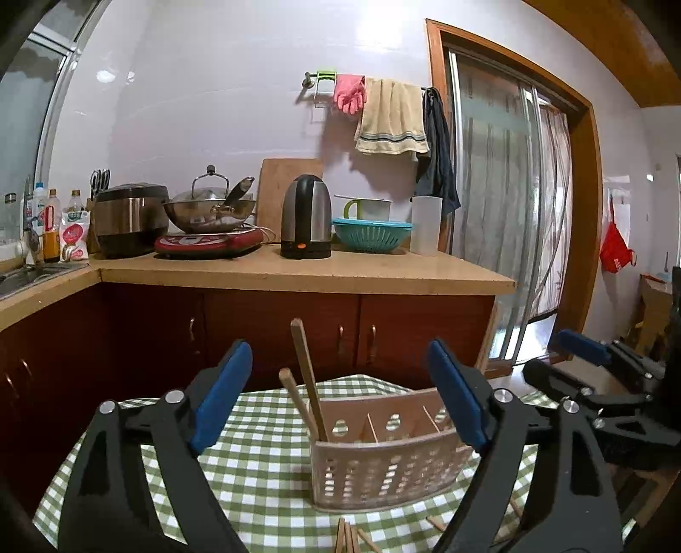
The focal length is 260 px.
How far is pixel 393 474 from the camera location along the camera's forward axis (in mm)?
196

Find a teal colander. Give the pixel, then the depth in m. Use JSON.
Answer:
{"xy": [370, 234], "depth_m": 0.838}

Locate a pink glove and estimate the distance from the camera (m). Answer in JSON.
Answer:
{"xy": [351, 94], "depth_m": 0.864}

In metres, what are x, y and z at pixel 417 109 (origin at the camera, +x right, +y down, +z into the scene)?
(0.328, -0.702, 0.922)

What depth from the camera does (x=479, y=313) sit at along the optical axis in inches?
24.31

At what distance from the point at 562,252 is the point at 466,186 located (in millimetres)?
1079

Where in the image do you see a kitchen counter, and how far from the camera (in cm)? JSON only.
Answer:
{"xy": [298, 268], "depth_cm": 60.0}

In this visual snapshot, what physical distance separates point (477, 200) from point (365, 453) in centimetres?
154.9

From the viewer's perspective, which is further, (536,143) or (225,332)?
(536,143)

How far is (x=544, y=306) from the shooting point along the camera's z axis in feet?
5.261

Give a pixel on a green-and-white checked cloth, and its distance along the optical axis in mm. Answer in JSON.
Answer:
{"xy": [264, 451], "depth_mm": 299}

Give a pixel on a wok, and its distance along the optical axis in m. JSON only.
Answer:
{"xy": [208, 209], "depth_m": 0.674}

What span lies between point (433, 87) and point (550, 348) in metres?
2.162

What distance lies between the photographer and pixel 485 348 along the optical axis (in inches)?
9.99

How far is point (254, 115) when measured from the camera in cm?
96.2

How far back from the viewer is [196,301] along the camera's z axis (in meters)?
0.552

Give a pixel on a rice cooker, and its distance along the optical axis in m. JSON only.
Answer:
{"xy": [127, 221], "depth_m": 0.613}

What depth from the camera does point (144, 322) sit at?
0.553 metres

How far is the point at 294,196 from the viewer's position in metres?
0.647

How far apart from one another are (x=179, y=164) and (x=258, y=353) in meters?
0.968

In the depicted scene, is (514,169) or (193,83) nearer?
(193,83)

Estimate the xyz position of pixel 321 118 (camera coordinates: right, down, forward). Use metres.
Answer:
(-0.080, -0.679, 0.993)
